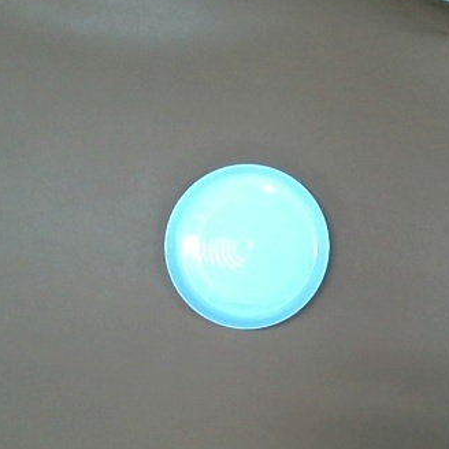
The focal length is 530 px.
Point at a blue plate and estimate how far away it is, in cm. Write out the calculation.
Pixel: (245, 234)
Opposite edges: (164, 247), (329, 247)
Size in the image = 329 - 164 = 165 px
Real size ≈ 18.5 cm
Depth = focal length × real size / size in the image = 530 × 18.5 / 165 = 59.4 cm
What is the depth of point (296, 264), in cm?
60.8
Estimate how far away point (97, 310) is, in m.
0.614
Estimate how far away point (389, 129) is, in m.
0.612
